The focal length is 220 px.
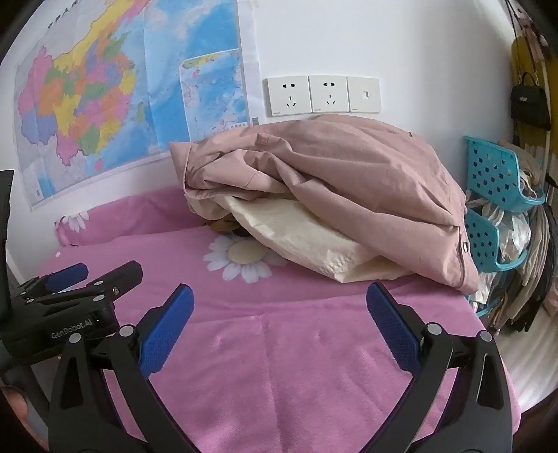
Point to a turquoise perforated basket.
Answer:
(495, 174)

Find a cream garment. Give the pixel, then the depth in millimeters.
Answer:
(300, 237), 275 millimeters

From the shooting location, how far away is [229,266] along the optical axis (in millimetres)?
312

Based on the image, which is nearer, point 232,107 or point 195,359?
point 195,359

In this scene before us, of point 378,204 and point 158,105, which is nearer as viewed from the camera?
point 378,204

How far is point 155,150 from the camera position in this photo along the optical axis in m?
0.42

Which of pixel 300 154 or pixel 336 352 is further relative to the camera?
pixel 300 154

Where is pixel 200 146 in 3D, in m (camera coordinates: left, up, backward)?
(0.139, 0.139, -0.342)

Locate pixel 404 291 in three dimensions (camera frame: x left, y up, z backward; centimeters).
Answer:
(-15.5, -8.2, -22.5)

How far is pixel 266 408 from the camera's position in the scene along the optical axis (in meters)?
0.14

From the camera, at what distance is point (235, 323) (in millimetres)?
224

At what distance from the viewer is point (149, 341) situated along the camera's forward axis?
2.38 inches

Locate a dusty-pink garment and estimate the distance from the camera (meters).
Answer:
[349,174], 0.259 meters

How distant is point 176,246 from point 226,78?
0.35 meters

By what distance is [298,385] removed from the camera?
0.510 feet

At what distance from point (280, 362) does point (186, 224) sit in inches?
15.83

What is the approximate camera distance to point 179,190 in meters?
0.46

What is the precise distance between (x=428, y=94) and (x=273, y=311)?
2.150 feet

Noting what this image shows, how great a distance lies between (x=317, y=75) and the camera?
1.233 ft

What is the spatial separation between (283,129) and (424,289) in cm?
32.2
